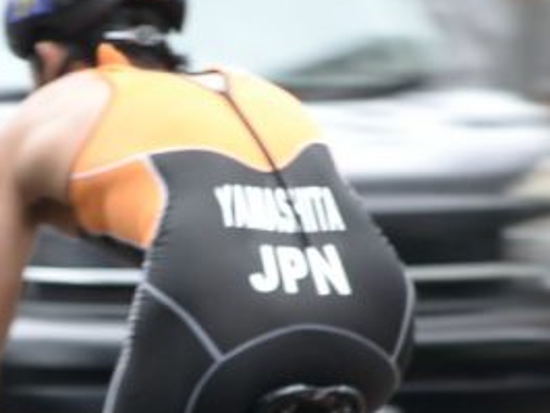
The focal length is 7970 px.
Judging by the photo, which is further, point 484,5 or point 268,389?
point 484,5

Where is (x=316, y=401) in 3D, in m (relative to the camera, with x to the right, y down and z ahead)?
(0.05, 0.25, 10.29)

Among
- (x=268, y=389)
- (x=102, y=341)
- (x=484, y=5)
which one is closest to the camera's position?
(x=268, y=389)

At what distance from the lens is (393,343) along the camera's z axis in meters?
10.4

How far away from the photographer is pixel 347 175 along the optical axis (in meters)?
16.8

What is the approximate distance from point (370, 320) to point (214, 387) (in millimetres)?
253

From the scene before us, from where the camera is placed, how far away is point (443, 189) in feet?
56.0

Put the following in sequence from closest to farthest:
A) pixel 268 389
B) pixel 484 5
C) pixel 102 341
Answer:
pixel 268 389, pixel 102 341, pixel 484 5

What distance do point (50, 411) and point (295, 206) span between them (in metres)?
5.70

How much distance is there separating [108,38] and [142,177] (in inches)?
21.5

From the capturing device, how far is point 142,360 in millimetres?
10263

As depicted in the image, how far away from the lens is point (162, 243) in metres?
10.2

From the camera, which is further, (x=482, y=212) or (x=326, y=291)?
(x=482, y=212)

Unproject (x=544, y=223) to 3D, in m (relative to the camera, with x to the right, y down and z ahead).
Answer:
(0.59, 0.04, 17.42)

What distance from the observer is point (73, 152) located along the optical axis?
10.4 meters

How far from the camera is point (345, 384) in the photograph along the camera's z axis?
1033 centimetres

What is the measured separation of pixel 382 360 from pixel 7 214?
0.53 metres

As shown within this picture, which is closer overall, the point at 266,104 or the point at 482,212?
the point at 266,104

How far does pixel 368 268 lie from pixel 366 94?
309 inches

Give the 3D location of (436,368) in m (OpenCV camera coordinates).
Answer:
(0.34, 0.34, 16.79)

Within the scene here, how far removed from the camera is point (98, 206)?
1040 cm

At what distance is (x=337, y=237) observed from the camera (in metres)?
10.4

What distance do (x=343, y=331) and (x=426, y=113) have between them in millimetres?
7718
